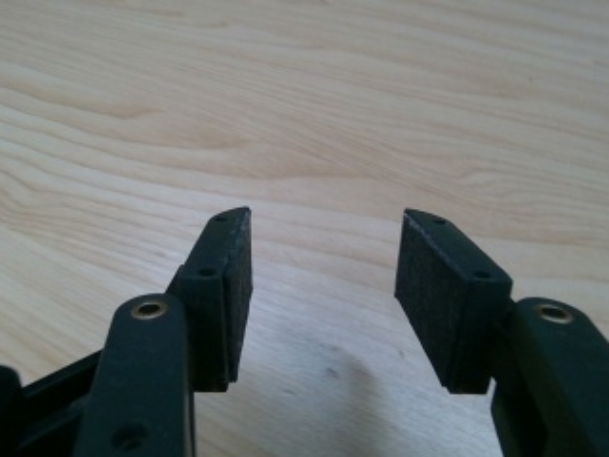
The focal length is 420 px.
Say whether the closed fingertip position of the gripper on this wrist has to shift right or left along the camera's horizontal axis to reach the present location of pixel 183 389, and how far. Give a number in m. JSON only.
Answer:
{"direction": "left", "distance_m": 0.021}

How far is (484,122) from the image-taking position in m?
0.21

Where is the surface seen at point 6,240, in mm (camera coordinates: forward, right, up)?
(144, -106, -4)

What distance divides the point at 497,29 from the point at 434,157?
0.498 ft

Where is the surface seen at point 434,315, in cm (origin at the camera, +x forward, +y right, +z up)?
(8.5, 2.6, -1.8)

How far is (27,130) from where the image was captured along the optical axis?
18.2cm

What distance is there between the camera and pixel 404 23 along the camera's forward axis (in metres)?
0.27

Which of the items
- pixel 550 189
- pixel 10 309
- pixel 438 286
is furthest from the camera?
pixel 550 189

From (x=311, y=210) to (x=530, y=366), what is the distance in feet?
0.35

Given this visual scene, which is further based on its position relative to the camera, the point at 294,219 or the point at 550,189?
the point at 550,189

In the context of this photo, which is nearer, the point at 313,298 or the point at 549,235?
the point at 313,298

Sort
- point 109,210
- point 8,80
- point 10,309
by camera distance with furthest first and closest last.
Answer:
point 8,80 > point 109,210 > point 10,309

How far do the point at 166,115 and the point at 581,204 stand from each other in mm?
188

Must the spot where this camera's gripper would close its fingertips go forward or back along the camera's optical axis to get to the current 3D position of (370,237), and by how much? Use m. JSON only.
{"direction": "forward", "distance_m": 0.043}

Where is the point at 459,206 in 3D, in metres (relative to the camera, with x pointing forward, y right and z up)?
(0.169, 0.062, 0.009)

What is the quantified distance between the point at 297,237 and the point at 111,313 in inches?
2.66

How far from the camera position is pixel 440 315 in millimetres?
82

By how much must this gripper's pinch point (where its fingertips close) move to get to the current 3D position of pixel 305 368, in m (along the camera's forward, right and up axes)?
(0.010, -0.005, -0.035)

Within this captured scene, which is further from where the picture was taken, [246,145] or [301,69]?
[301,69]

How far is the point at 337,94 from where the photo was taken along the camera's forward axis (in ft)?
0.70

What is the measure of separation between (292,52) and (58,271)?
0.17 metres

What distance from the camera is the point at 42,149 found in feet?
0.57

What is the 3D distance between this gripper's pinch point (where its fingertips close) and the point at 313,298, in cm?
3.0

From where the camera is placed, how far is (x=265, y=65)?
0.23 m

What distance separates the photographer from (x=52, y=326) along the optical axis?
12.4 centimetres

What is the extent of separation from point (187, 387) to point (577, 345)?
5.6 centimetres

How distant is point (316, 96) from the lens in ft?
0.70
